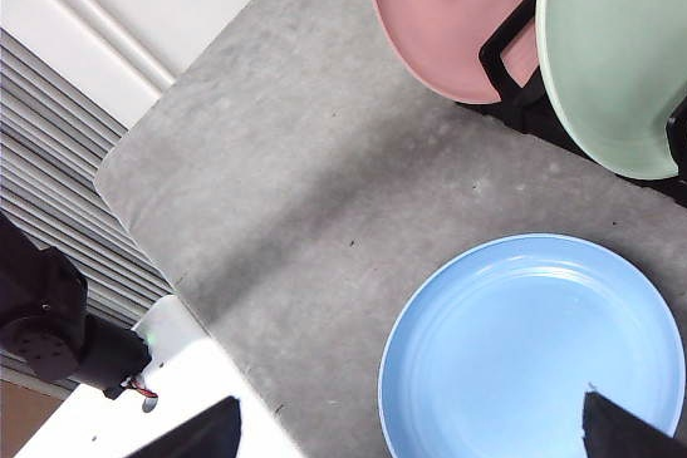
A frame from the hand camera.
Is the pink plate located at (x=436, y=20) out of reach for the gripper fingertips if they can only go 32 in in a straight line? True or false? Answer: false
Does going left move the gripper away from the pale green plate located at (x=626, y=43)? True or false? Answer: true
is the blue plate located at (x=531, y=319) on the right of the claw? True or false? Answer: true
